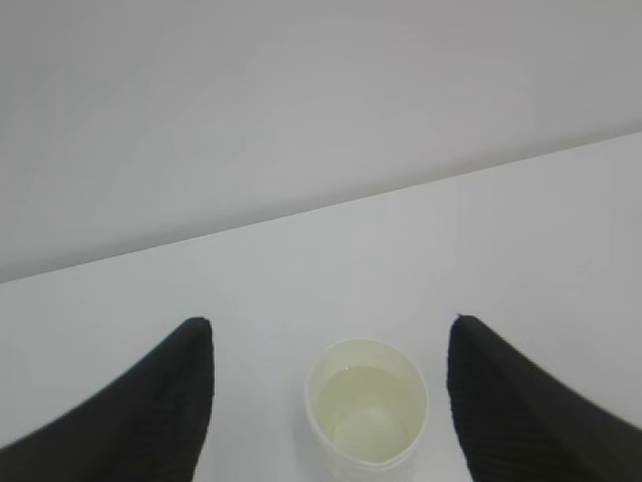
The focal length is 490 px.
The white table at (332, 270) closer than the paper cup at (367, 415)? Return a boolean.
false
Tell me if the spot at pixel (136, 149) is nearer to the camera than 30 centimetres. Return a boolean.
false
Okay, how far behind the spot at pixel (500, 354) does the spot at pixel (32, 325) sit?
36.0 centimetres
